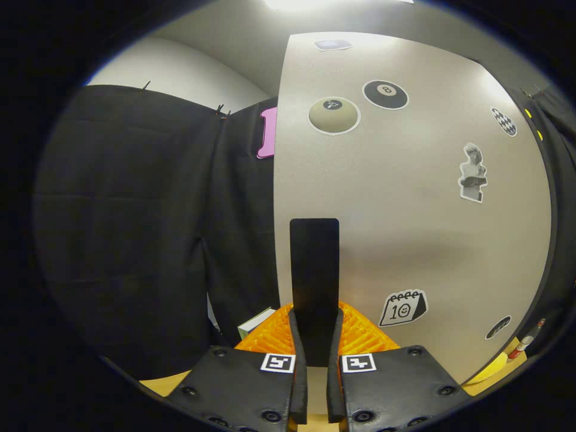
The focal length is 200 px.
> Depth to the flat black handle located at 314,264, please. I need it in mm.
Around 112 mm
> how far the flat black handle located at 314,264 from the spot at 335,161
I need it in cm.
Around 9.0 cm
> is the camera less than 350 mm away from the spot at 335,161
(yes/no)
Yes
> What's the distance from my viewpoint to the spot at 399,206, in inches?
Around 5.1 in
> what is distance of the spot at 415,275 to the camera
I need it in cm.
Around 12.4 cm
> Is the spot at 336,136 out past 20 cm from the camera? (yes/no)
No
